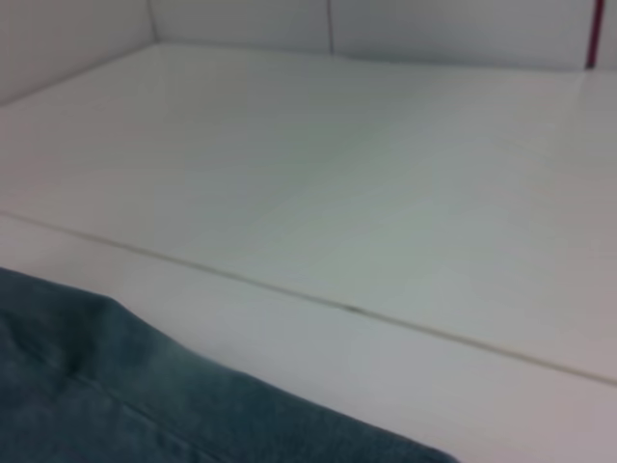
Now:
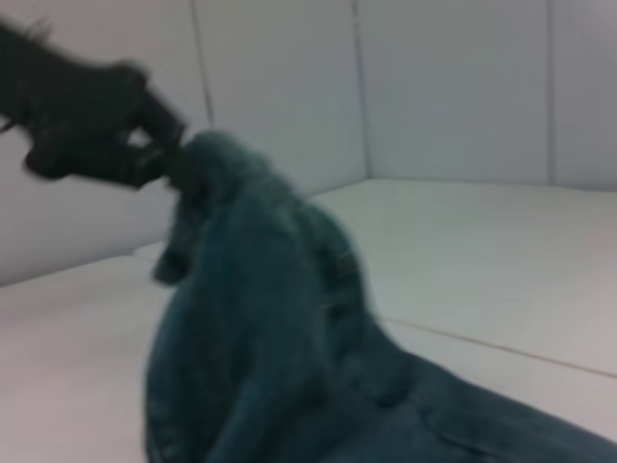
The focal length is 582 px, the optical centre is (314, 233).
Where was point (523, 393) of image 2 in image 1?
[230, 326]
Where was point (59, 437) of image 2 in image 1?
out of view
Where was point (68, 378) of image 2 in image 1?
out of view
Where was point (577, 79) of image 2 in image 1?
out of view
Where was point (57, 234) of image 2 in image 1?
out of view
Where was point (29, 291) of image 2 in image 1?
out of view
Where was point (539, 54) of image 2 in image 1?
out of view
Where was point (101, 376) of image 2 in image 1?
out of view
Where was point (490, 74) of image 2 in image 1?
out of view
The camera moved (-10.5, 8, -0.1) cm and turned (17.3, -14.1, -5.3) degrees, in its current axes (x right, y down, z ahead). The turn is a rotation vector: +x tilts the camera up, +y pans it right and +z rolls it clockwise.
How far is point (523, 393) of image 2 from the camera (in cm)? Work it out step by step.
In image 1: (230, 326)
Lens distortion: small
Corrected for the turn = (230, 326) rotated by (-17.3, 14.1, 5.3) degrees = (356, 518)
Shift in x = 356 - 523 = -167 px
Pixels from centre = 356 - 314 = 42 px
Depth = (focal length * move right - pixels from centre * move ahead) / shift = (582 * (-10.5) - 42 * (-0.1)) / (-167) = (-6111 - (-4.2)) / (-167) = -6106.8 / (-167) = 36.6 cm
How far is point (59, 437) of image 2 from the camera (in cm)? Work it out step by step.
In image 1: out of view, so can't triangulate
Estimated depth ≈ 37.3 cm
